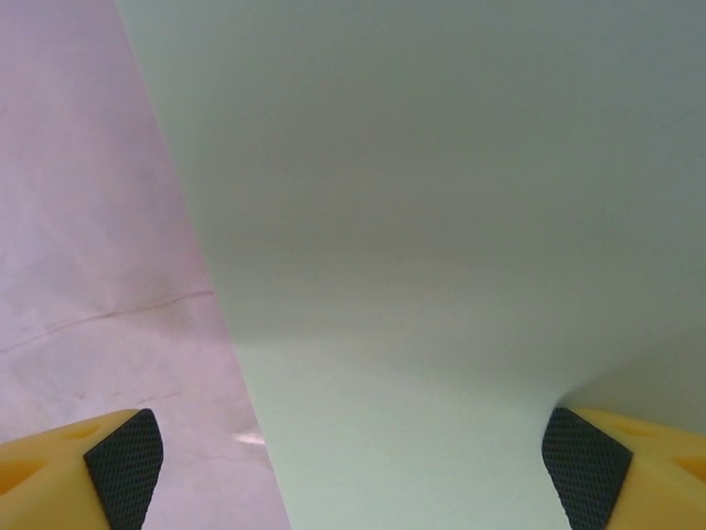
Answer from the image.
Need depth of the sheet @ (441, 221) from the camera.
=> Looks like 8 cm.
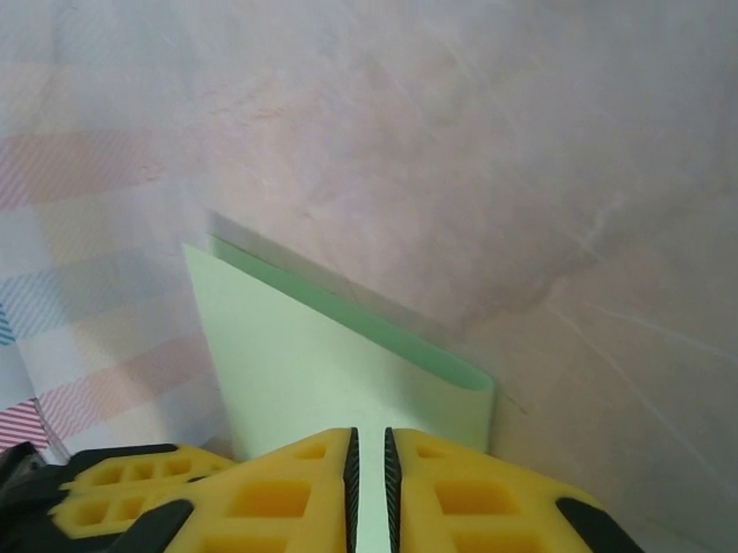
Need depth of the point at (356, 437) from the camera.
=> Looks like 9 cm.
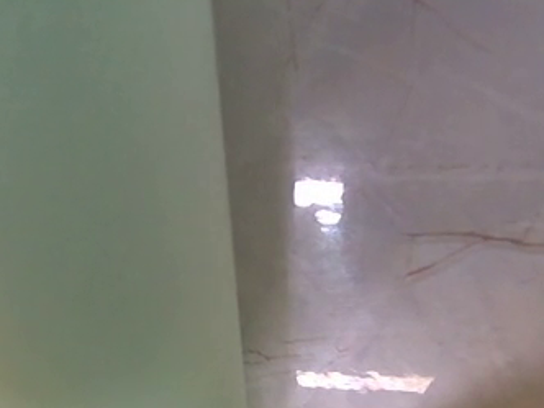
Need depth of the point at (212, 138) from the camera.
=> Looks like 7 cm.
